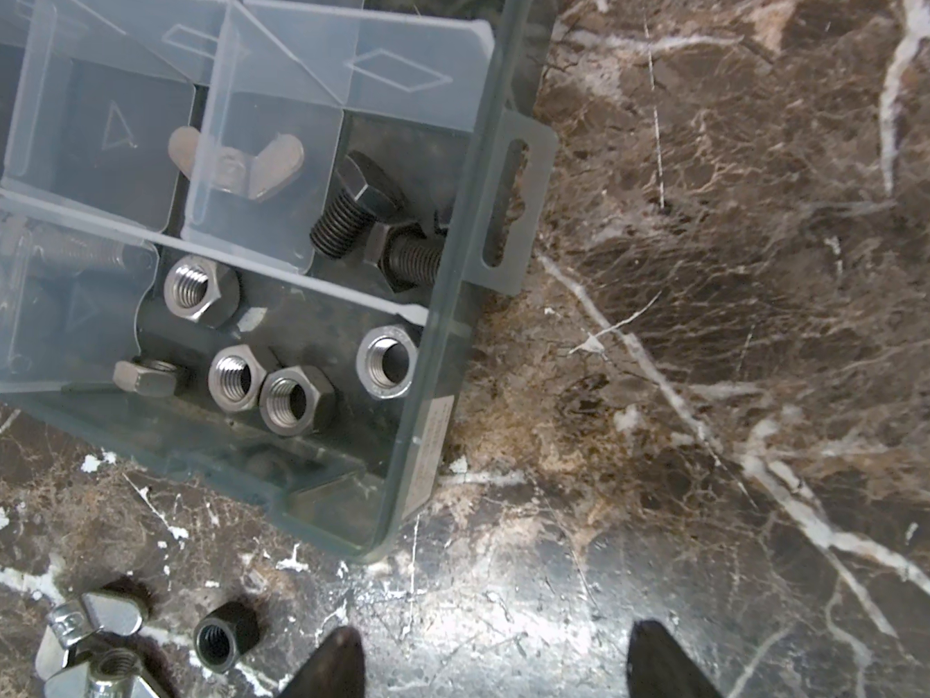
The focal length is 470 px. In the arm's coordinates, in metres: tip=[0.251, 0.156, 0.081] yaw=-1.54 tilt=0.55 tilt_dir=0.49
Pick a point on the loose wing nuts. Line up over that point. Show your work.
Loose wing nuts: at (98, 683)
Where the gripper would land: (547, 540)
Error right in the picture ≈ -0.184 m
Error up in the picture ≈ -0.062 m
Picture right, in the arm's axes = (cos(yaw), sin(yaw)) = (cos(-1.54), sin(-1.54)) = (0.031, -1.000)
Picture up, in the arm's axes = (-sin(yaw), cos(yaw)) = (1.000, 0.031)
Move = error right * picture right + error up * picture up = -0.184 * (0.031, -1.000) + (-0.062) * (1.000, 0.031) = (-0.068, 0.182) m
Target = tip + move = (0.251, 0.156) + (-0.068, 0.182) = (0.183, 0.338) m
Distance to move = sqrt((-0.068)^2 + 0.182^2) = 0.194 m
Lined up before moving (within 0.02 m)? 0.194 >= 0.02, so no
